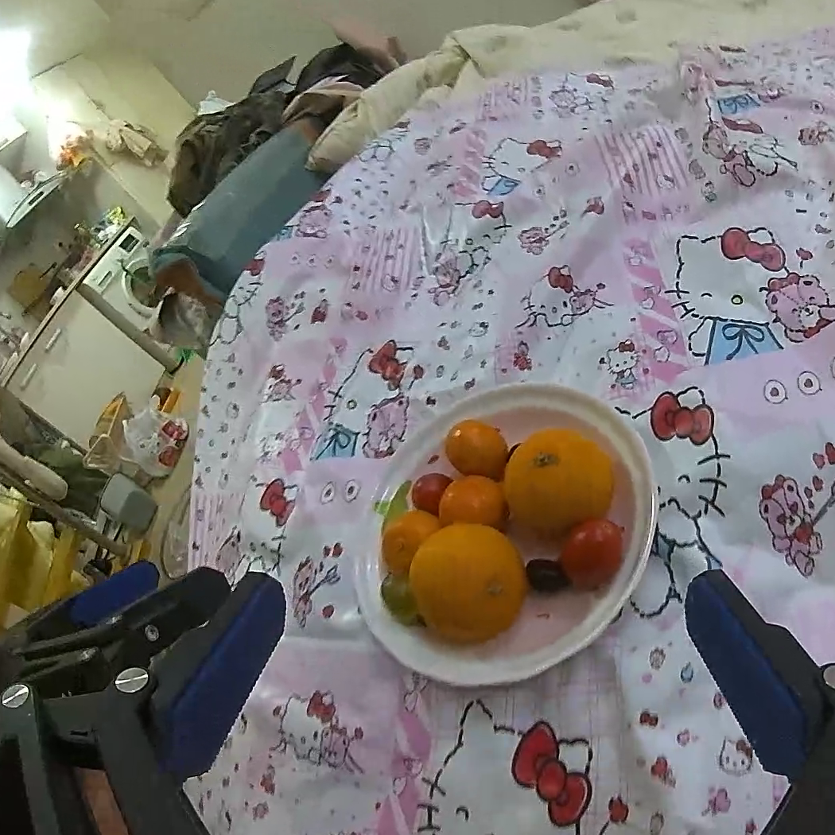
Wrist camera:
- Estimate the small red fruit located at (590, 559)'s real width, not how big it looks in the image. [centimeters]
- Around 3 centimeters.
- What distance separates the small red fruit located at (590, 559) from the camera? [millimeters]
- Around 243 millimeters.
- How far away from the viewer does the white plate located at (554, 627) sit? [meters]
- Around 0.25 meters.
